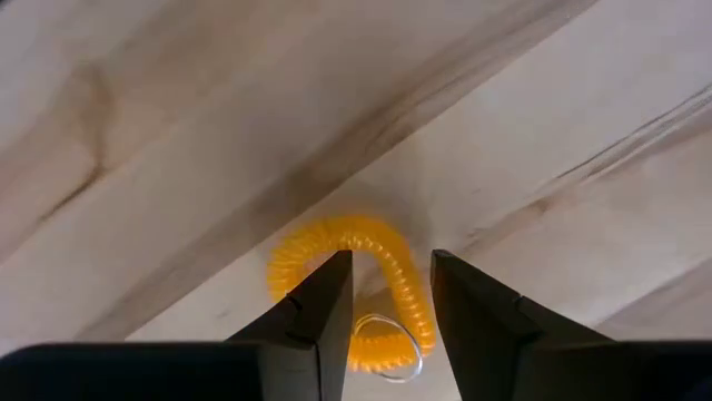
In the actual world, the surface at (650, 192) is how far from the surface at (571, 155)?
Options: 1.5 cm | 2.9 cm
2.9 cm
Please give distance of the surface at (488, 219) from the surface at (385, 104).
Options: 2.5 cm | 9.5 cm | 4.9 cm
4.9 cm
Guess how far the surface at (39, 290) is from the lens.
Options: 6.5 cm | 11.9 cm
11.9 cm
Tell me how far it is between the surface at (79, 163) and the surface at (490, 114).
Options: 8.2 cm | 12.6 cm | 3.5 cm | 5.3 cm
12.6 cm
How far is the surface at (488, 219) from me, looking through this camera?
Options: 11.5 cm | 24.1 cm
11.5 cm
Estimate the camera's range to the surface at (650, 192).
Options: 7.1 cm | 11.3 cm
11.3 cm
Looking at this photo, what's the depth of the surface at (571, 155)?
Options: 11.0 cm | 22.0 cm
11.0 cm
